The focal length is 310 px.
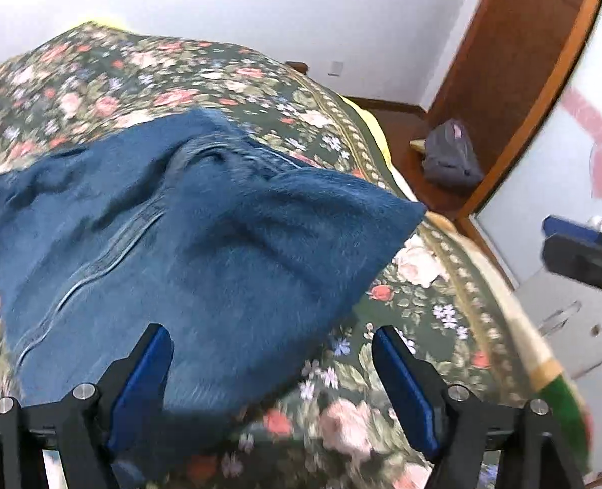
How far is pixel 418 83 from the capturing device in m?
1.927

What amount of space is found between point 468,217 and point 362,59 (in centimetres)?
110.3

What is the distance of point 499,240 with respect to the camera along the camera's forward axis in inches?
46.85

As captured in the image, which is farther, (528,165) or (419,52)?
(419,52)

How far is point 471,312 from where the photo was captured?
0.281 metres

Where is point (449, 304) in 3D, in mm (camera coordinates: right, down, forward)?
(152, 59, 283)

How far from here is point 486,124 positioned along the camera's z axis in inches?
62.59

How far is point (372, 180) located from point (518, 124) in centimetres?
163.8

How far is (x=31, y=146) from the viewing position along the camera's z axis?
311mm

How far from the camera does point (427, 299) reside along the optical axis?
0.932 feet

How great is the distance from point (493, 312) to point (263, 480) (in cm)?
28.1

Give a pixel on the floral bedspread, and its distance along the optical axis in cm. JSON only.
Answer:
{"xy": [417, 276], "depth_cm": 29.7}

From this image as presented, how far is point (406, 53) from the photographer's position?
1656 millimetres

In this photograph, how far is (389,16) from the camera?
1.385m

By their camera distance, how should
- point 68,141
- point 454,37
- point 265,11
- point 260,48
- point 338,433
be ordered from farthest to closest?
point 454,37, point 260,48, point 265,11, point 68,141, point 338,433

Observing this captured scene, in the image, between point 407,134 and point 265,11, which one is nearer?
point 265,11

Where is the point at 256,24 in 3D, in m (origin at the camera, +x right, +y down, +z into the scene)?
(-0.184, -1.052, 1.199)

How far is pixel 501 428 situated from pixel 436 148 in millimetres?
1713
